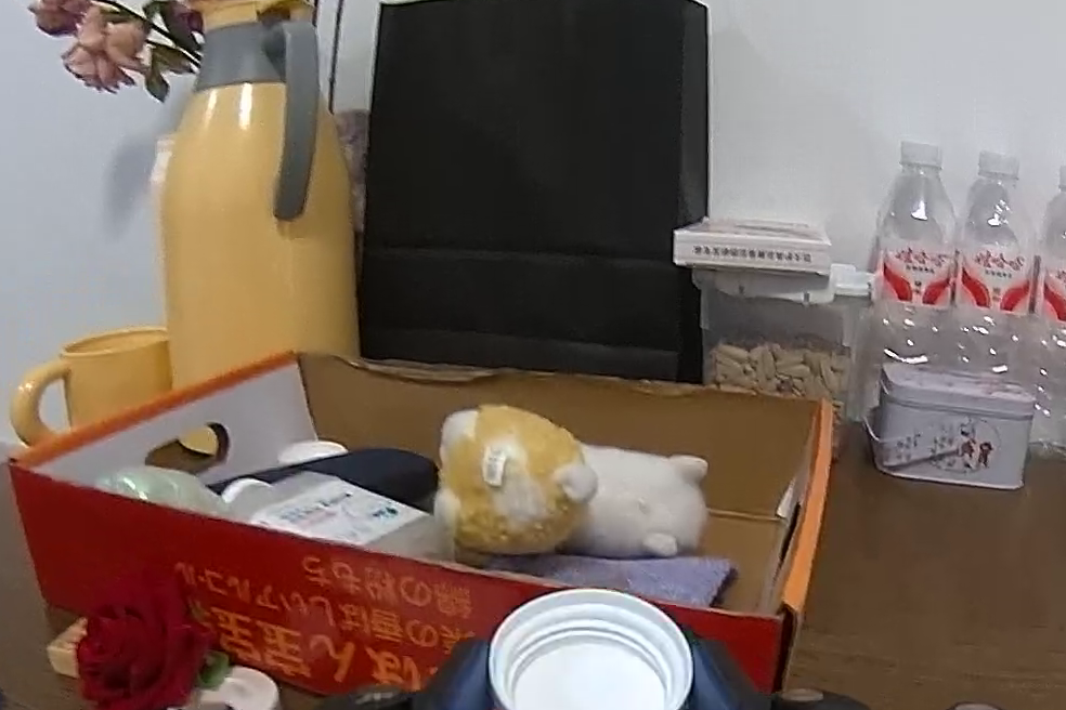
Measure how far the lid seen at (x=586, y=671) and the yellow plush toy seen at (x=514, y=475) are from each other. (in cm) Leave out the unit.

14.5

Let's figure out how wide the yellow plush toy is. (in cm) Leave out the unit.

5.9

i need the depth for the red cardboard box
(in cm) Leave out the unit.

24.6

